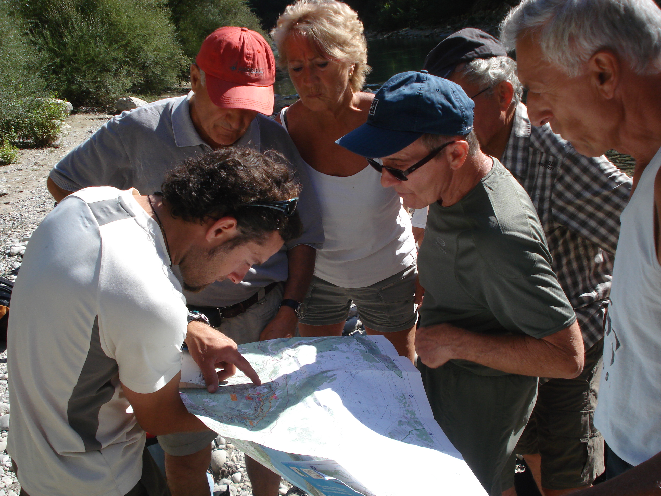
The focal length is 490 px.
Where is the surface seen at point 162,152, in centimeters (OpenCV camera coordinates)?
(-74, -42, 215)

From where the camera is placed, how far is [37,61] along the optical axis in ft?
46.4

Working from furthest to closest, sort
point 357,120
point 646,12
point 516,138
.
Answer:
point 357,120 → point 516,138 → point 646,12

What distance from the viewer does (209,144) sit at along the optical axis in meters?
2.20

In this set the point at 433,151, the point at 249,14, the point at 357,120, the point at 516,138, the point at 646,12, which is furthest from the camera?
the point at 249,14

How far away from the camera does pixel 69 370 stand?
128 cm

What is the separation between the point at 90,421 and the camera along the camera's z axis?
1.38 m

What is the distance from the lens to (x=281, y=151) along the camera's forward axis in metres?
2.30

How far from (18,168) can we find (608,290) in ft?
35.2

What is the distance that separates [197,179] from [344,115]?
1.13 meters

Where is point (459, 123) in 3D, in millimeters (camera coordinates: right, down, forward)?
(414, -400, 1555)

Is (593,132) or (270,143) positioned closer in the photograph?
(593,132)

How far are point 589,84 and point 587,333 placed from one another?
1030mm

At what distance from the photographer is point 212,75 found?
2135 millimetres

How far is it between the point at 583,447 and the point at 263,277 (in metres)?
1.55

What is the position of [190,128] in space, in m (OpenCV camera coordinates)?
(-0.62, -0.53, 2.15)

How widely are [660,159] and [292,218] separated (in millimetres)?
1109

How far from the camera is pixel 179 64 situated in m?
23.5

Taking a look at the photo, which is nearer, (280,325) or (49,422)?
(49,422)

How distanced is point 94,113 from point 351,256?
16.7m

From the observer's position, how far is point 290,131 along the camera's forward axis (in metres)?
2.52

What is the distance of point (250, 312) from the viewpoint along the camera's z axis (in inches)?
87.1

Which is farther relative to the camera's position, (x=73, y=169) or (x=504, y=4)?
(x=504, y=4)
